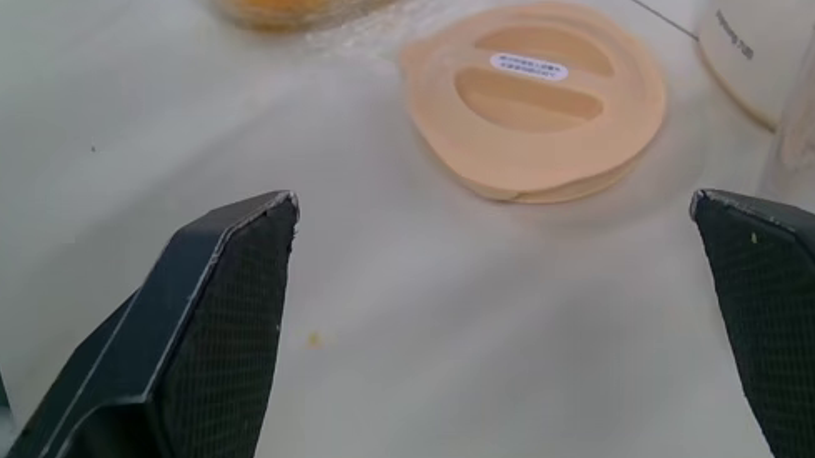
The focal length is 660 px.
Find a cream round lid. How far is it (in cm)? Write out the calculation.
Pixel: (535, 97)
Endpoints: (412, 116), (663, 80)
Apparent span = sqrt((663 - 412)^2 + (116 - 80)^2) = 254 px
Physical span ≈ 12.7 cm
Depth = focal length * physical span / apparent span = 660 * 12.7 / 254 = 33.0 cm
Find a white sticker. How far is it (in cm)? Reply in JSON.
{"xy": [520, 64], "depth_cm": 33.2}
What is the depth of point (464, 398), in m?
0.246
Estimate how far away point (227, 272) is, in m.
0.074
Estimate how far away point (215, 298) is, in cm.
7.0
